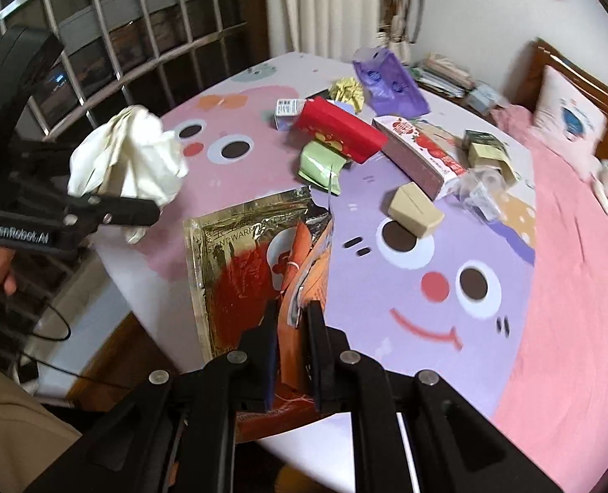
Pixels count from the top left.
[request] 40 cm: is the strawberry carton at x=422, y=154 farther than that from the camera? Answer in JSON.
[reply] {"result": false}
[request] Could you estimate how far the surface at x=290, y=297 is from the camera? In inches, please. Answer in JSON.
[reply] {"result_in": 4.2}
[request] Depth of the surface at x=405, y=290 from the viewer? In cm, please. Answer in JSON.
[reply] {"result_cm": 23.7}
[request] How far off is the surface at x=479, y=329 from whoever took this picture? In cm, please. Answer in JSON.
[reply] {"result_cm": 21.2}
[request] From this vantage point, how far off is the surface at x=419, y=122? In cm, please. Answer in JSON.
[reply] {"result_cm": 38.9}
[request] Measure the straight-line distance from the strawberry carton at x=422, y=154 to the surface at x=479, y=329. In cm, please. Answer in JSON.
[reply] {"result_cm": 21.4}
